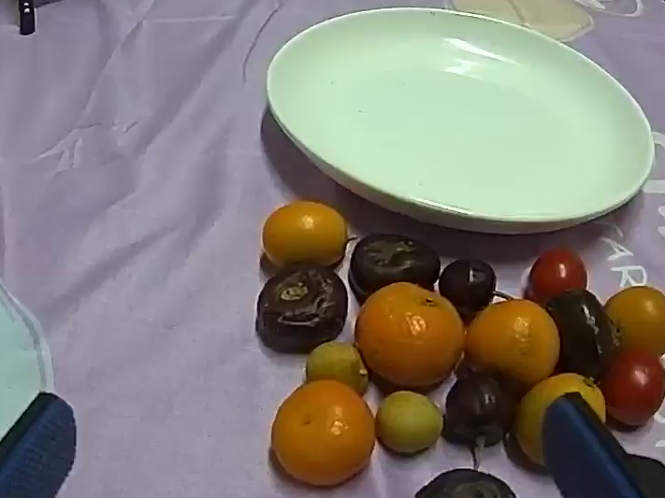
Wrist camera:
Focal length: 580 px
<question>To make the dark round fruit @ column 303, row 303 bump the orange @ column 407, row 333 by a sideways shove, should the shove go rightward or leftward, as the camera sees it?</question>
<answer>Rightward</answer>
<question>To slide the dark round fruit @ column 303, row 303 horizontally in the image until it touches the orange @ column 407, row 333, which way does the dark round fruit @ column 303, row 303 move, left or right?</question>
<answer>Right</answer>
<question>Sorting detections by x ascending, would the white plate @ column 454, row 118 come before or after an object sitting exactly at the image centre?</question>
<answer>After</answer>
